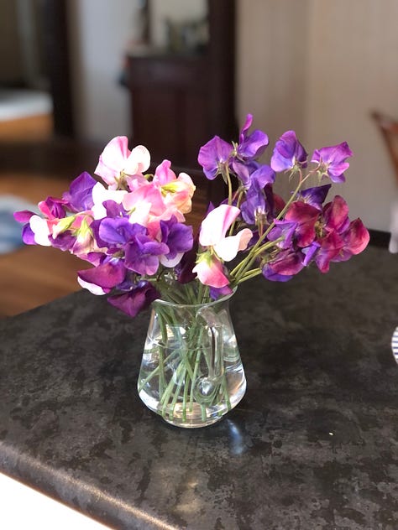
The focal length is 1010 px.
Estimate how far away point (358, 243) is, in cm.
78.5
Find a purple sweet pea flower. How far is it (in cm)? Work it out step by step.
Location: (135, 298)
Endpoints: (114, 306), (157, 291)
Span in the image = sqrt((157 - 114)**2 + (306 - 291)**2) = 46 px
True span ~ 3.5 cm
Depth = focal length * true span / span in the image = 1010 * 3.5 / 46 = 76.8 cm
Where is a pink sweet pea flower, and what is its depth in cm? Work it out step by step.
Location: (219, 245)
Endpoints: (208, 284), (229, 205)
Span in the image = sqrt((229 - 208)**2 + (284 - 205)**2) = 82 px
True span ~ 6.1 cm
Depth = focal length * true span / span in the image = 1010 * 6.1 / 82 = 75.1 cm
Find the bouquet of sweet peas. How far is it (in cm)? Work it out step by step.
Location: (228, 228)
Endpoints: (24, 238), (347, 205)
Span in the image = sqrt((347 - 24)**2 + (238 - 205)**2) = 325 px
True span ~ 25.2 cm
Depth = focal length * true span / span in the image = 1010 * 25.2 / 325 = 78.3 cm
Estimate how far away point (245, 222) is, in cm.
81.3
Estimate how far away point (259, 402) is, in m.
0.898
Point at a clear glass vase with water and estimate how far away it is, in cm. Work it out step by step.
Location: (191, 362)
Endpoints: (191, 305), (191, 426)
Span in the image = 426 - 305 = 121 px
True span ~ 10.2 cm
Depth = focal length * true span / span in the image = 1010 * 10.2 / 121 = 85.1 cm
